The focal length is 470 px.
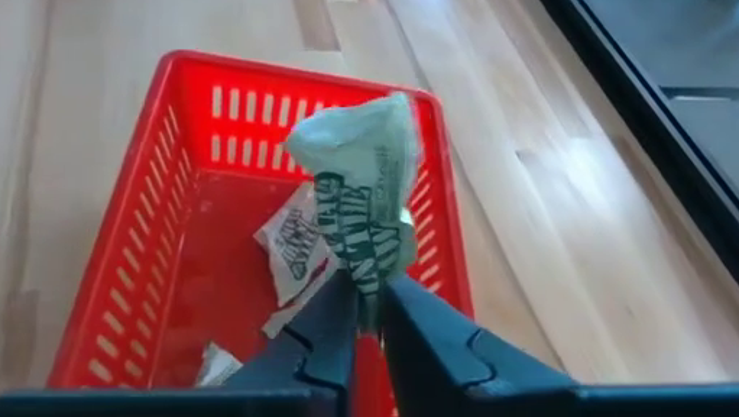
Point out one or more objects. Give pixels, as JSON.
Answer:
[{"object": "red mesh basket", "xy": [294, 68]}]

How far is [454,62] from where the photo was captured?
31.7 centimetres

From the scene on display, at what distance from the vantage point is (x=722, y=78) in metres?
2.172

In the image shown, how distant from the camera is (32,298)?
0.166 metres

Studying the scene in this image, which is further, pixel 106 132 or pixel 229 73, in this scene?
pixel 106 132

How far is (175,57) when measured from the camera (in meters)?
0.175

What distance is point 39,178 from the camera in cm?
19.3

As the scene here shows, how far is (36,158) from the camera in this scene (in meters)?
0.198

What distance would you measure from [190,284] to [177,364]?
0.105ft

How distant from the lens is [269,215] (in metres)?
0.212

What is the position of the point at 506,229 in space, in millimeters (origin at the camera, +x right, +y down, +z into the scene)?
(70, 11, 247)

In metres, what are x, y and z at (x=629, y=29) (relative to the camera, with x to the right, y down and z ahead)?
(1.181, -0.813, 2.235)

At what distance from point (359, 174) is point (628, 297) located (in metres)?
0.205

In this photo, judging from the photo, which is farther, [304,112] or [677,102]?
[677,102]

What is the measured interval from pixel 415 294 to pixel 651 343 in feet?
0.630

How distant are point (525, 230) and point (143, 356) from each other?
0.188 metres

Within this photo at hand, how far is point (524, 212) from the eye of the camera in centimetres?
25.7

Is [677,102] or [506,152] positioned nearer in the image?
[506,152]
